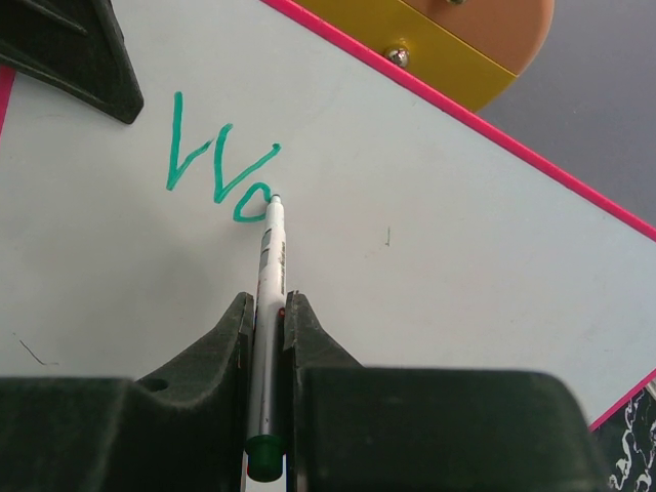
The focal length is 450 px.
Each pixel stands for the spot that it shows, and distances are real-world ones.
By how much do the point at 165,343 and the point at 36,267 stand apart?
7.6cm

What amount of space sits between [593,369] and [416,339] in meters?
0.135

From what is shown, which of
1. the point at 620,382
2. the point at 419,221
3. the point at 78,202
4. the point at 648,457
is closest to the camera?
the point at 78,202

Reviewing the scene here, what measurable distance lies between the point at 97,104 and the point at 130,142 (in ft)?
0.068

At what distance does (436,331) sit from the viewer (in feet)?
0.878

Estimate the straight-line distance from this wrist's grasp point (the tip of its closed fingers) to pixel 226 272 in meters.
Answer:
0.082

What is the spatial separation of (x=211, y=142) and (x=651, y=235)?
0.245 m

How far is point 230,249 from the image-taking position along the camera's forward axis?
0.218m

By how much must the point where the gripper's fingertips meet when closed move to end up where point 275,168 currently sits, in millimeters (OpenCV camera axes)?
(-5, -55, 55)

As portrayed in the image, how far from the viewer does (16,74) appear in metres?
0.163

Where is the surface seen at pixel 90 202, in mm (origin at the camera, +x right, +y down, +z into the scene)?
(-108, -20, 193)

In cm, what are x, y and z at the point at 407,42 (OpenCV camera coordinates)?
(6.8, -17.5, 38.9)

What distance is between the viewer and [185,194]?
200mm

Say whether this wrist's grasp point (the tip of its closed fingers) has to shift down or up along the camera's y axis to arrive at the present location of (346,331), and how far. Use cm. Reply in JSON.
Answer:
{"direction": "down", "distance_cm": 3.0}

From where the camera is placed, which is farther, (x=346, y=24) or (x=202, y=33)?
(x=346, y=24)

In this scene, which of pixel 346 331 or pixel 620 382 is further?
pixel 620 382

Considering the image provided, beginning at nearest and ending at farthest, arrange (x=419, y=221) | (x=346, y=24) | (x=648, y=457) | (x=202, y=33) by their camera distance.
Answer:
1. (x=202, y=33)
2. (x=419, y=221)
3. (x=346, y=24)
4. (x=648, y=457)

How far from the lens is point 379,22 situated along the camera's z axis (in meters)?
0.375

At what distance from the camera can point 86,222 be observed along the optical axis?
0.647 ft

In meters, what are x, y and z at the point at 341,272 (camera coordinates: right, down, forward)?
(0.007, 0.014, 0.236)

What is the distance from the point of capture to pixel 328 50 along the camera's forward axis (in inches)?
7.21

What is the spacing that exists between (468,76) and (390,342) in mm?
275

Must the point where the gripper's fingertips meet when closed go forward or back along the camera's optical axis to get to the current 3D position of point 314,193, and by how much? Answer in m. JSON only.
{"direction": "forward", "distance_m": 0.064}

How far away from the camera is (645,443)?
0.611 metres

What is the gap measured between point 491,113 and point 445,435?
646 mm

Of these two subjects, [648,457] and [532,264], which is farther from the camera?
[648,457]

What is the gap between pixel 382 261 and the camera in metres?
0.238
